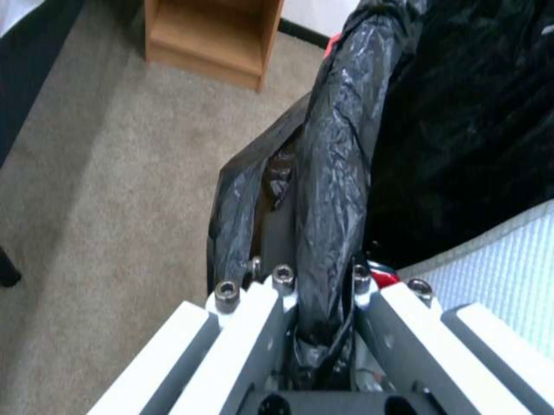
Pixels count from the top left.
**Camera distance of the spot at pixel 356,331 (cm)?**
9.7 cm or so.

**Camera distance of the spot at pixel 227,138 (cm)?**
87.6 cm or so.

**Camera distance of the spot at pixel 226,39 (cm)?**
99.2 cm or so.

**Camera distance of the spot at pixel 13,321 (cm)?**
50.0 cm or so.

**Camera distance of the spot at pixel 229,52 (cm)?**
96.7 cm or so.

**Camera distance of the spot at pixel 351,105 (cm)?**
10.8 cm or so.

